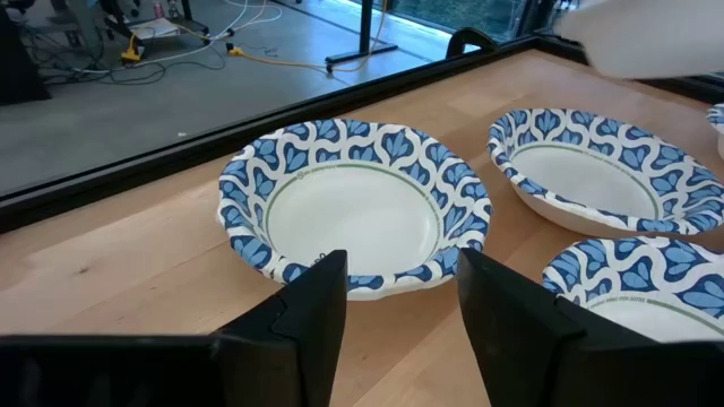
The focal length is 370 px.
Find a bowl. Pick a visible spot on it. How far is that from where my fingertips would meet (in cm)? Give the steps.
Where the fingertips would meet: at (399, 272), depth ≈ 11.0 cm
Bowl: at (353, 185), depth ≈ 29.7 cm
Forward = object depth - fingertip depth = 29.7 - 11.0 = 18.7 cm
Right of the fingertips ≈ -2.0 cm
Down from the fingertips ≈ -3.7 cm
Distance = √(forward² + right² + down²) = √(18.7² + (-2.0)² + (-3.7)²) = 19.2 cm
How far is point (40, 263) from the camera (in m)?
0.23
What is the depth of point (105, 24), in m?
2.06
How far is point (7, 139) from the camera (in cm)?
175.4
